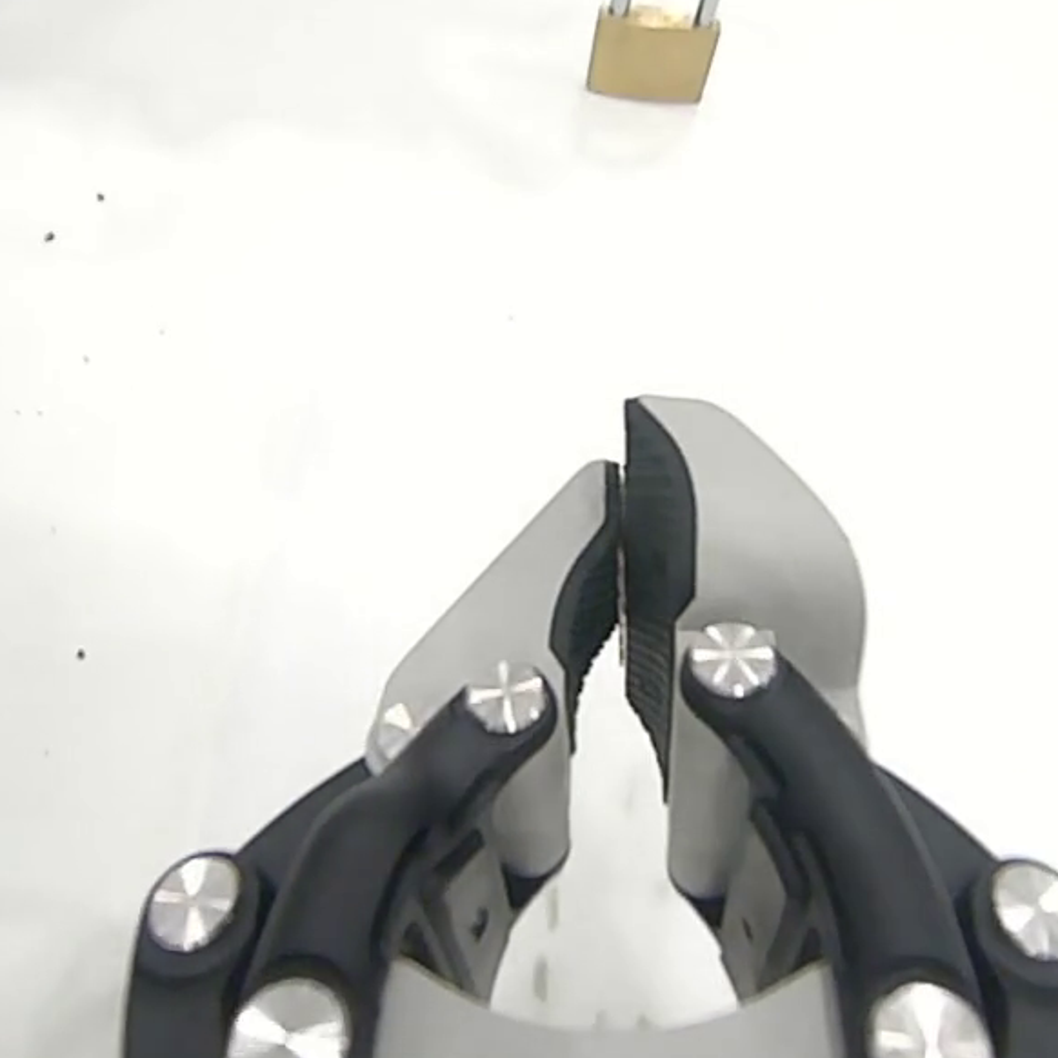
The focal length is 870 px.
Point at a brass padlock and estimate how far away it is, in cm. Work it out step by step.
Position in the image: (644, 57)
Opposite edges: (607, 5), (716, 24)
Apparent size = sqrt((716 - 607)^2 + (24 - 5)^2) = 111 px
True size ≈ 4.0 cm
Distance from the camera = focal length * true size / apparent size = 870 * 4.0 / 111 = 31.4 cm
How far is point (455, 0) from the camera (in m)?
0.34
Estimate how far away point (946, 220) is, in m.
0.32
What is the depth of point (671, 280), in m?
0.29
